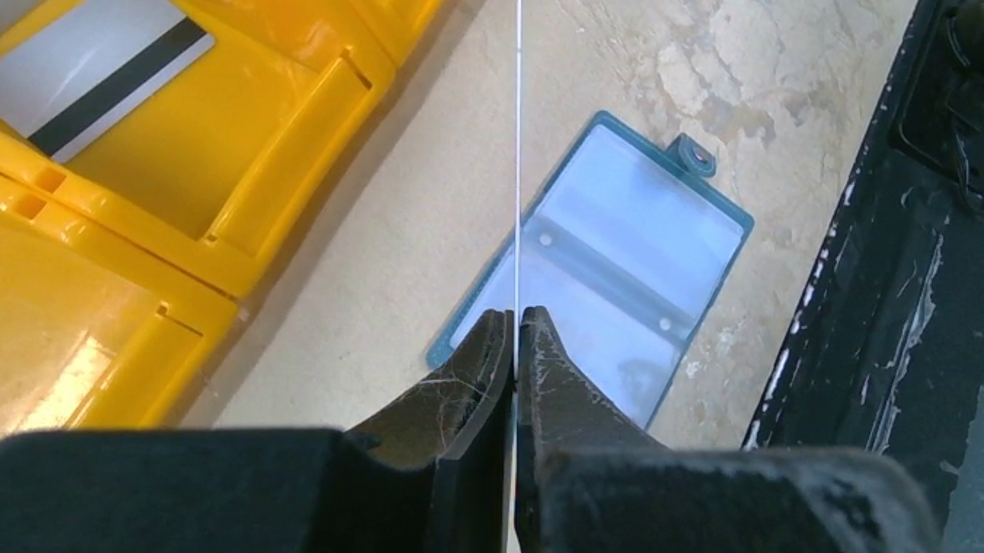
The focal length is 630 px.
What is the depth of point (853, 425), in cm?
31.5
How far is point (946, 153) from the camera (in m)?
0.371
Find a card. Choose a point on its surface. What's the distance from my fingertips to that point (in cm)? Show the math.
Where the fingertips would meet: at (518, 324), depth ≈ 14.8 cm
Card: at (72, 80), depth ≈ 27.0 cm
Ahead = object depth − fingertip depth = 27.0 − 14.8 = 12.2 cm
Right of the fingertips ≈ -20.2 cm
Down from the fingertips ≈ -8.5 cm
Distance = √(ahead² + right² + down²) = √(12.2² + (-20.2)² + (-8.5)²) = 25.1 cm
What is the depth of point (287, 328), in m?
0.268
